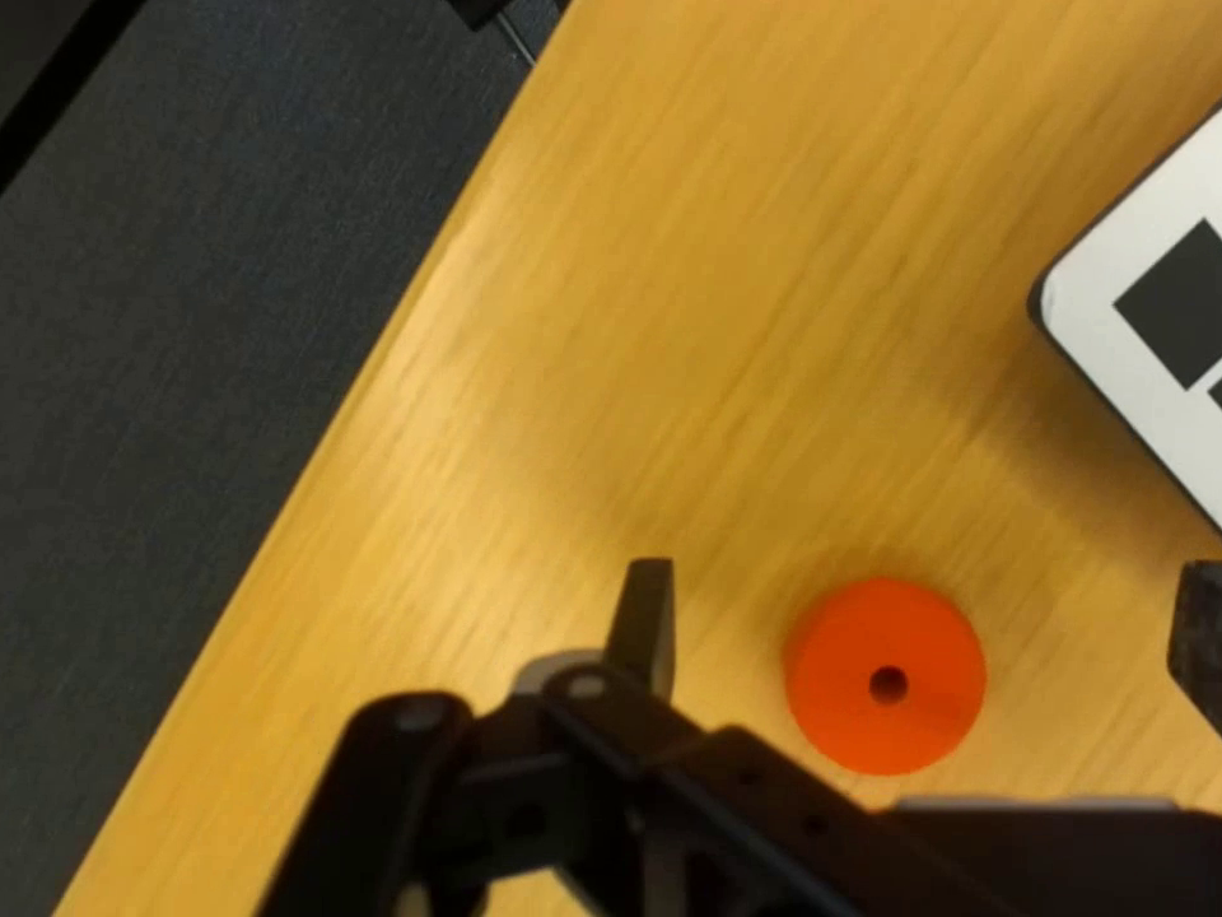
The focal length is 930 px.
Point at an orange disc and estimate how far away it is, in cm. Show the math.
Location: (885, 660)
Opposite edges: (791, 708), (978, 645)
Apparent size = √((978 − 791)² + (708 − 645)²) = 197 px
Real size ≈ 3.6 cm
Distance from the camera = focal length × real size / apparent size = 930 × 3.6 / 197 = 17.0 cm
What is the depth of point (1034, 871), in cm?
8.6
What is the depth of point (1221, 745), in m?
0.186
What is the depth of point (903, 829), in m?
0.091
